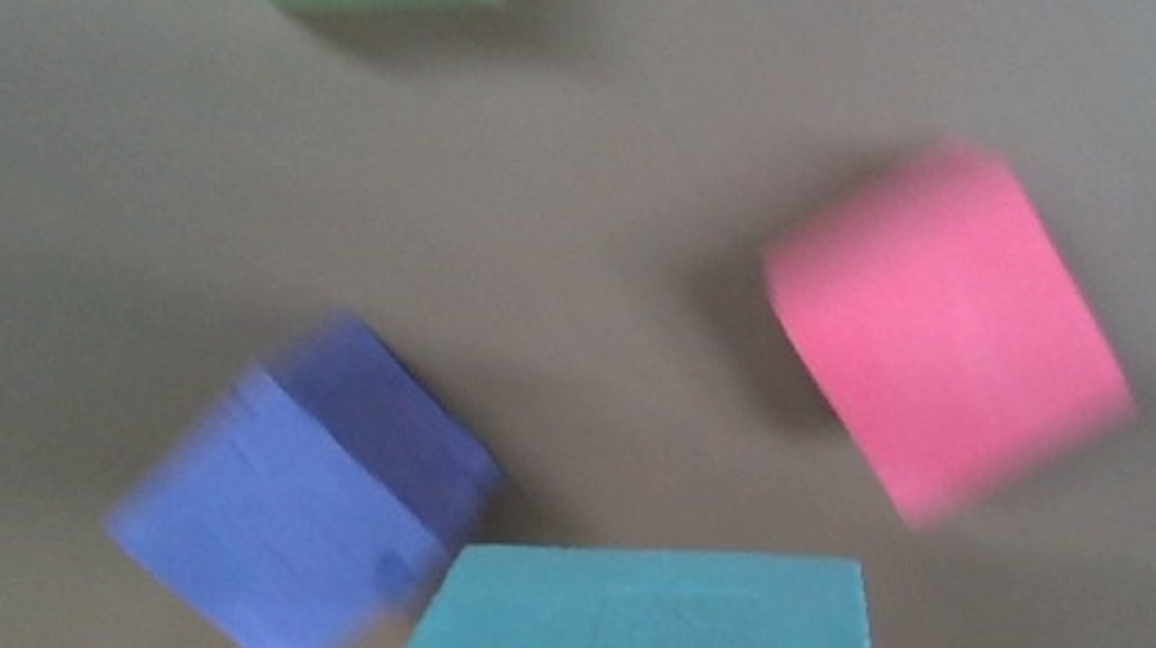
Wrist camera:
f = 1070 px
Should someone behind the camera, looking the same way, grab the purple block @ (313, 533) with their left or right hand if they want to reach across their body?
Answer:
right
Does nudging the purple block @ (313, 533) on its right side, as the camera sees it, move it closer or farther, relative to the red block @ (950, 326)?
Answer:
farther
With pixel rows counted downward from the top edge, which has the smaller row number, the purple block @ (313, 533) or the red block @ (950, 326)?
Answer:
the red block
